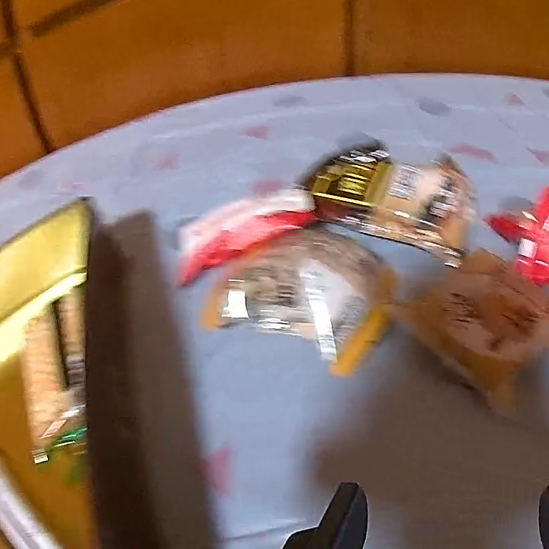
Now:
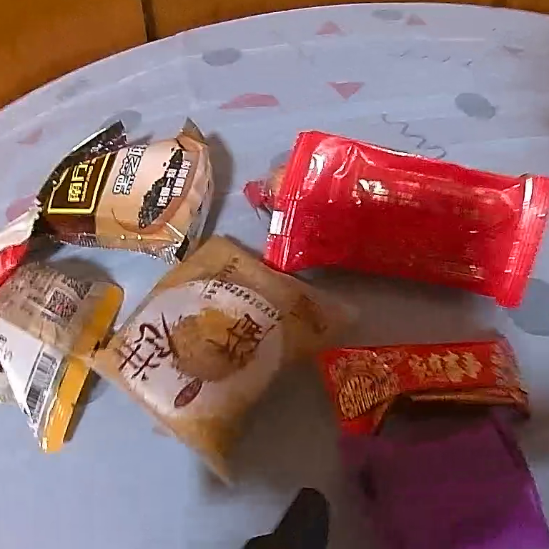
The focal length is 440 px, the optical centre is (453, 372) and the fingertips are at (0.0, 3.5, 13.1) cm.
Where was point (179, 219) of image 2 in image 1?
[453, 229]
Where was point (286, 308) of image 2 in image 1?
[544, 306]
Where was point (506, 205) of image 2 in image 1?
out of view
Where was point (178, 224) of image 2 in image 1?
[451, 232]
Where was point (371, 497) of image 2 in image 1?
out of view
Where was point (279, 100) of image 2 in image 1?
[493, 155]
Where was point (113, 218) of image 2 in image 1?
[391, 214]
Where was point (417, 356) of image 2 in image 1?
out of view
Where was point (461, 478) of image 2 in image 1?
out of view
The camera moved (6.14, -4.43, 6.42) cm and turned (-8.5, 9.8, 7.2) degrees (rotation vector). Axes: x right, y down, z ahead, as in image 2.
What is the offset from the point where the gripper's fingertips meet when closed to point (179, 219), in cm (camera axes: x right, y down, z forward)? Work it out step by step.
Match in image 1: (453, 229)
Lens distortion: too large to triangulate
Estimated depth: about 14.8 cm
Right of the camera: about -11.3 cm
Down from the camera: about -6.3 cm
Offset = (right, down, depth) - fingertips = (-11.3, -6.3, 14.8) - (0.0, 3.5, 13.1) = (-11.3, -9.8, 1.7) cm
If I closed now, would that point be between the fingertips? no
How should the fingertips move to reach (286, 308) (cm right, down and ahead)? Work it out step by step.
Match in image 1: (544, 306)
Lens distortion: too large to triangulate
Estimated depth: about 14.1 cm
Right of the camera: about -5.7 cm
Down from the camera: about -2.2 cm
Offset = (right, down, depth) - fingertips = (-5.7, -2.2, 14.1) - (0.0, 3.5, 13.1) = (-5.7, -5.7, 1.0) cm
If I closed now, would that point be between the fingertips? no
